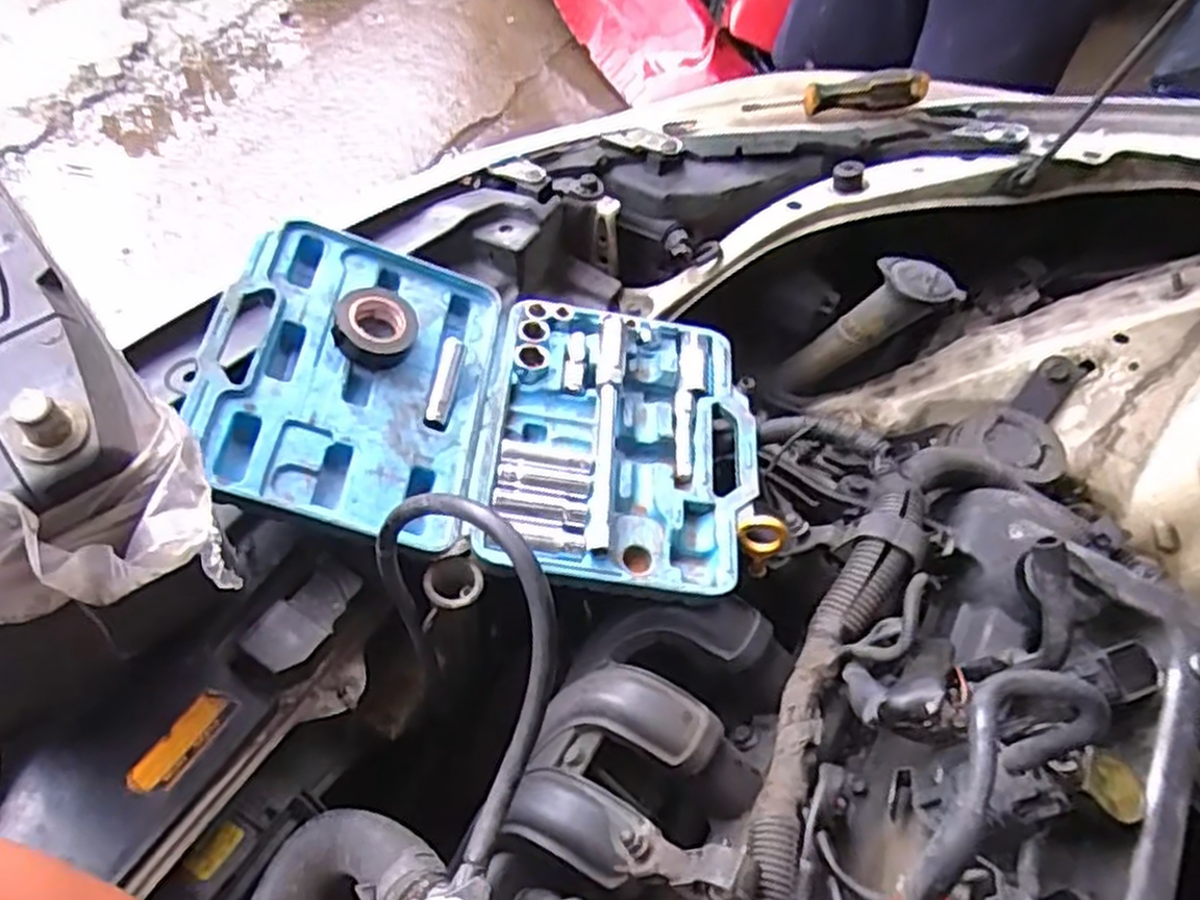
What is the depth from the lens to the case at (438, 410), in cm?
58.5
